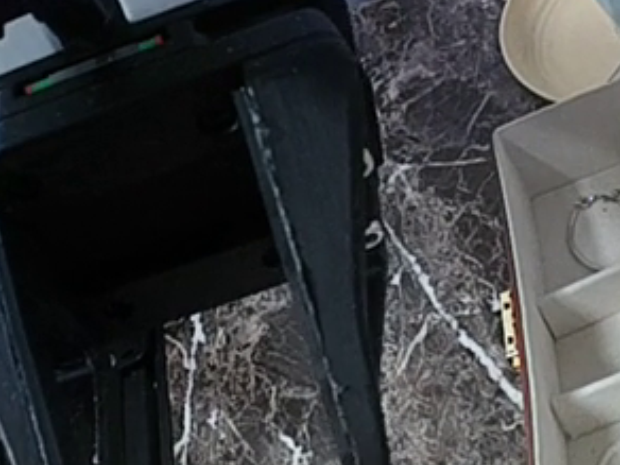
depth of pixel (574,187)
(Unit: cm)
39.0

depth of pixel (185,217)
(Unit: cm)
15.1

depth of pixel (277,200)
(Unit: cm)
11.5

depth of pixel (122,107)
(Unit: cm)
12.5

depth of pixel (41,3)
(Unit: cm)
9.8

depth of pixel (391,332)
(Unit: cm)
41.5

